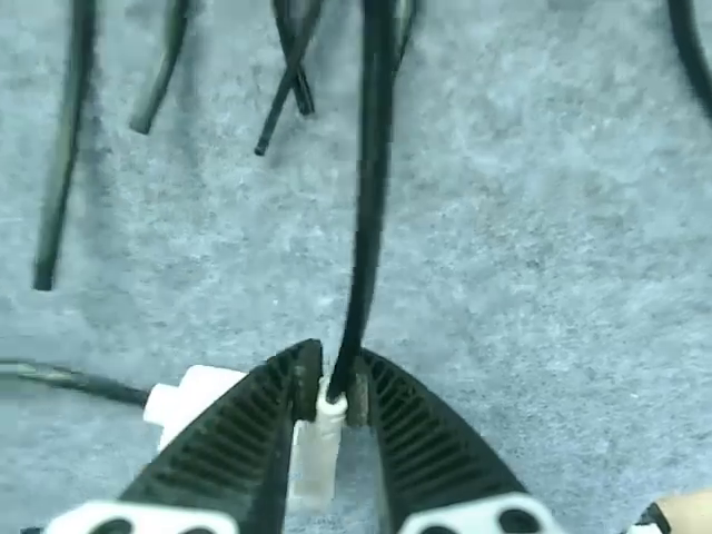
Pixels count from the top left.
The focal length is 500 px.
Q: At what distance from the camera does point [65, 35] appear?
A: 13.2 centimetres
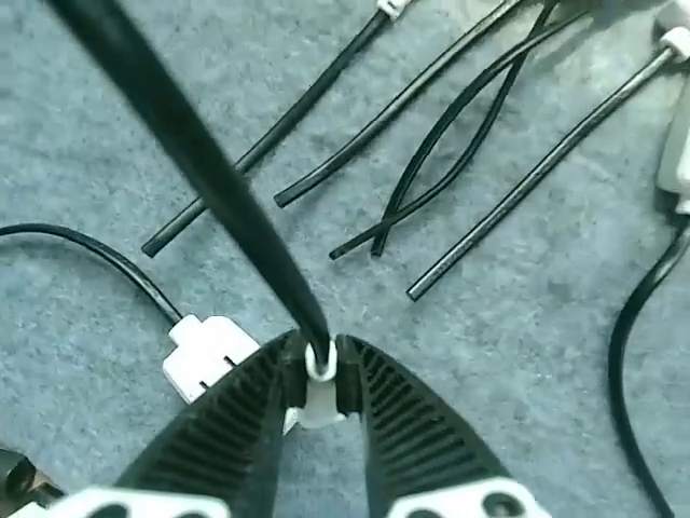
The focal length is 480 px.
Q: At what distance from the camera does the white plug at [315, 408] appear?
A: 12.3 centimetres
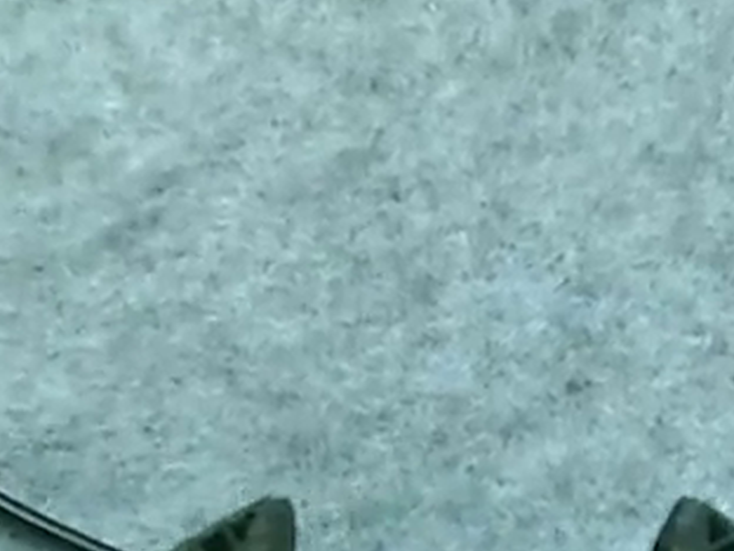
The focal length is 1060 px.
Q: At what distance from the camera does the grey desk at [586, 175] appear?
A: 16.2 centimetres
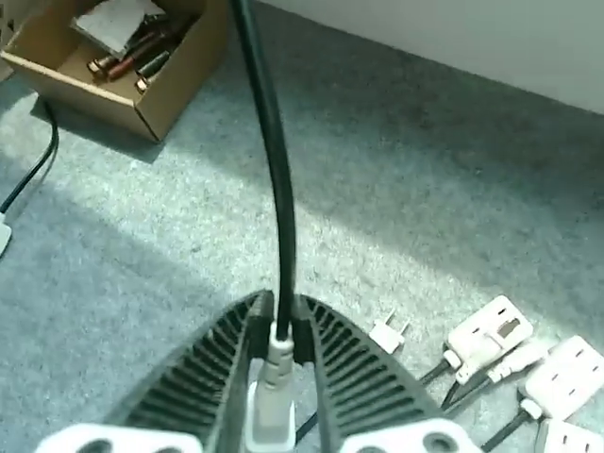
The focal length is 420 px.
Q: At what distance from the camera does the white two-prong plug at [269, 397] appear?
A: 11.7 centimetres
